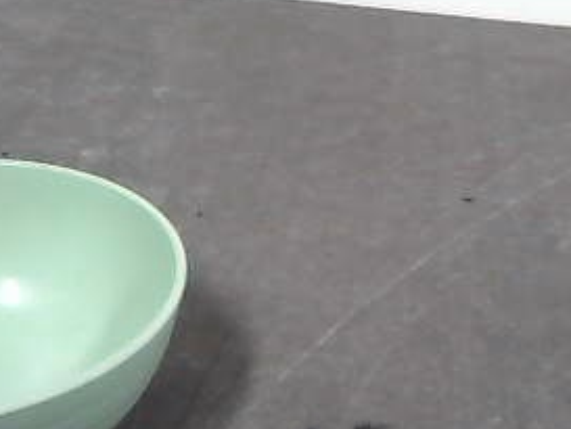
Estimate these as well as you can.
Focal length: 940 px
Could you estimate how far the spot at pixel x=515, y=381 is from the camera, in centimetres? Roughly 34.3 cm from the viewpoint.
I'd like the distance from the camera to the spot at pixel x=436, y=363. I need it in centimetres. The spot at pixel x=436, y=363 sits about 35.0 cm away.
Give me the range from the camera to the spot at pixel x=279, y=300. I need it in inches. About 14.9 in from the camera.
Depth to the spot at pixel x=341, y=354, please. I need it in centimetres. Somewhere near 35.0 cm.
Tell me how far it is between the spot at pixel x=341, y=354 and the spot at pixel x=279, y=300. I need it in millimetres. 40 mm or so.
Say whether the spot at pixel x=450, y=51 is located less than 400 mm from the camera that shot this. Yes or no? no
